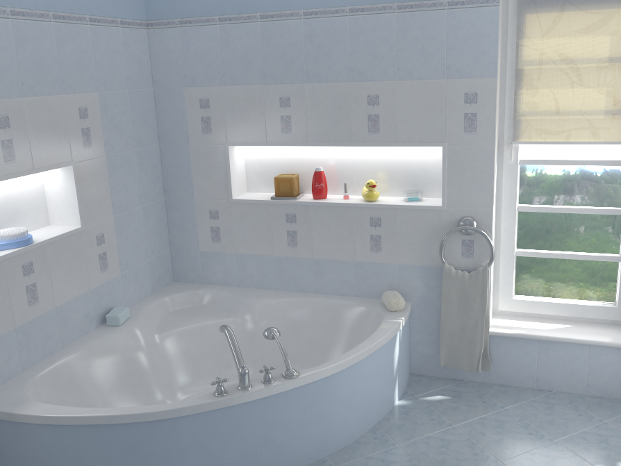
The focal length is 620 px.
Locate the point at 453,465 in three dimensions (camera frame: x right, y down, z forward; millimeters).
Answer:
(643, 1042, 2752)

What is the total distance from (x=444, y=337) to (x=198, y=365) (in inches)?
54.6

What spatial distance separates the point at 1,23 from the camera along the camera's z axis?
8.69ft

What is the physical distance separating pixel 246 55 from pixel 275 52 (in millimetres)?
178

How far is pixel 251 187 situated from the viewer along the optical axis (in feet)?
12.6

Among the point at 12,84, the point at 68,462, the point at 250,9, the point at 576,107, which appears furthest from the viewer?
the point at 250,9

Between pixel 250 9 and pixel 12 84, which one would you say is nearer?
pixel 12 84

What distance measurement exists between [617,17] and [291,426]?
8.05ft

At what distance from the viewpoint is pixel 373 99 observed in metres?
3.25

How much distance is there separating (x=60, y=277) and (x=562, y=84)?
268 centimetres

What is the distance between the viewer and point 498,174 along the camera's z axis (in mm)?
3328

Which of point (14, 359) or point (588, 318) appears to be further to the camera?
point (588, 318)

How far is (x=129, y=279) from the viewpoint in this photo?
3.57m

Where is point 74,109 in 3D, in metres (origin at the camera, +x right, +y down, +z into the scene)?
(-1.17, -0.61, 3.08)

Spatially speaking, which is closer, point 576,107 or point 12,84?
point 12,84

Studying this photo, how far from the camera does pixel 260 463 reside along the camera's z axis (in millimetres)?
2689

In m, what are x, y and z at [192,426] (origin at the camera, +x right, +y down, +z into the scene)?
(-0.48, 0.79, 2.54)

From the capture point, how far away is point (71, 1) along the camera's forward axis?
3030mm

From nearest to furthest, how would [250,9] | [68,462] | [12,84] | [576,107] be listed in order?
[68,462] → [12,84] → [576,107] → [250,9]

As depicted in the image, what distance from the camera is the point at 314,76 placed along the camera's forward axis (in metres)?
3.33

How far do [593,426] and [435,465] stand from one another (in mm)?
855

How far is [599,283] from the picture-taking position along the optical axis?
10.8ft

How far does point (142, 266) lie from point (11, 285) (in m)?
0.96
